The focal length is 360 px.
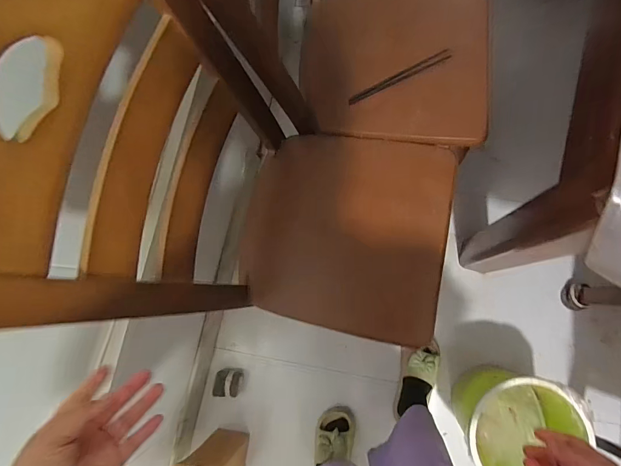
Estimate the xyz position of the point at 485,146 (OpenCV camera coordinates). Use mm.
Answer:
(574, -282, 1111)

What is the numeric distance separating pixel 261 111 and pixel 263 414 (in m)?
0.883

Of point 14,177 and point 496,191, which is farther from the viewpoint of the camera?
point 496,191

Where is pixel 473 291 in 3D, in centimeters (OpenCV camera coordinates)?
(49.6, 17.8, 103.5)

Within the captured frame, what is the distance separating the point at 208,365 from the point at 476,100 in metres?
1.004

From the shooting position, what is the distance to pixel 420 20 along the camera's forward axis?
0.780 meters

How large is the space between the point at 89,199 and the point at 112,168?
0.146 ft

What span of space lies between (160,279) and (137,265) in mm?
44

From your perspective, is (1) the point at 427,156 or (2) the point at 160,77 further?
(1) the point at 427,156

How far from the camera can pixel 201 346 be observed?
3.501 feet

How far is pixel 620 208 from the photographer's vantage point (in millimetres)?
342

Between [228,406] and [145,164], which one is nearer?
[145,164]

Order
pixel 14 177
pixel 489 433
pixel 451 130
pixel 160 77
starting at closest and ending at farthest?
pixel 14 177 < pixel 160 77 < pixel 451 130 < pixel 489 433

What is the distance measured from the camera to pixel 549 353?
1004 millimetres

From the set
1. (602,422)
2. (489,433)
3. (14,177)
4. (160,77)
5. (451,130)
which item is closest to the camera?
(14,177)

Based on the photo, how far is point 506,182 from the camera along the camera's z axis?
3.515ft

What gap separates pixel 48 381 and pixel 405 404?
0.792m

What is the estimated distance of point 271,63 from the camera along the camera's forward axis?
59.8cm

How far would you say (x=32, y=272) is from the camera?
1.190 feet

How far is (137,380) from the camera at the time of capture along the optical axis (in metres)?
0.403

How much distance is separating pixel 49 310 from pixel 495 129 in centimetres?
116.1

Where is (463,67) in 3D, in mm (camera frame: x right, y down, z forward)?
(316, -340, 704)

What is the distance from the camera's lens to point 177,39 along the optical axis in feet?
1.578
